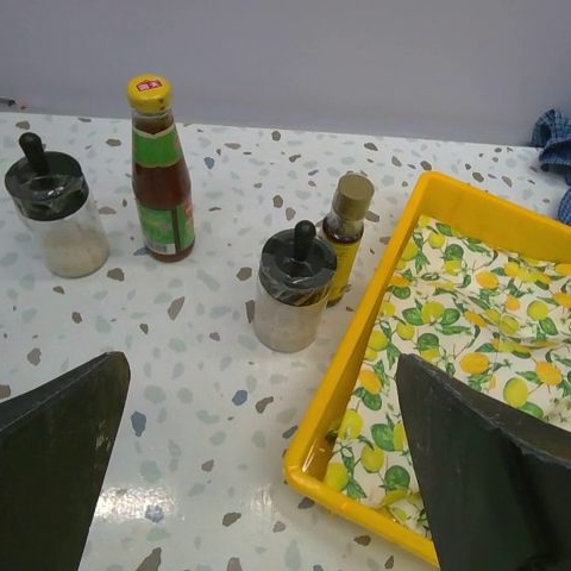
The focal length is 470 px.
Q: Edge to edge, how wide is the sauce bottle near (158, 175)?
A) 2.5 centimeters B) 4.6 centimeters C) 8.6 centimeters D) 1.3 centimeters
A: B
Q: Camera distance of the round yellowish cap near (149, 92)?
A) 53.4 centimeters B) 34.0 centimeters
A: B
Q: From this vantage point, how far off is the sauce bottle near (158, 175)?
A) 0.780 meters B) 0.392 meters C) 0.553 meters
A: B
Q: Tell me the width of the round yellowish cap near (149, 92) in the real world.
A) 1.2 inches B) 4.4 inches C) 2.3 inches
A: A
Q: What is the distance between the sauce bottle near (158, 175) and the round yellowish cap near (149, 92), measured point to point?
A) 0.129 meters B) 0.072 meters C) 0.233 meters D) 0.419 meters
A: B
